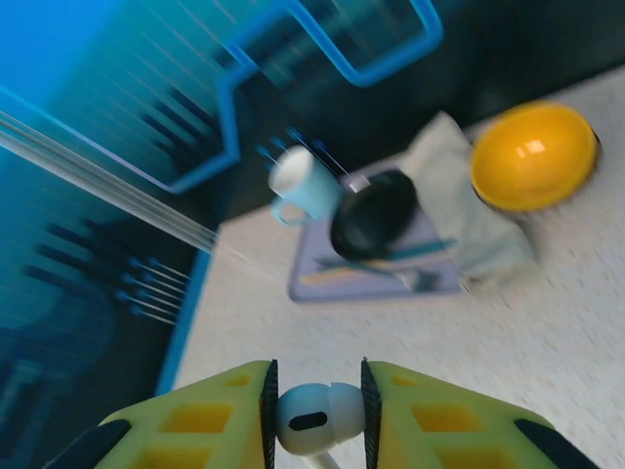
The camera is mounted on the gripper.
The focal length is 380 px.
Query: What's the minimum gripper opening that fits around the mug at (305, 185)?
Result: 11.2 cm
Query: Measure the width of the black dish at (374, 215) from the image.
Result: 14.8 cm
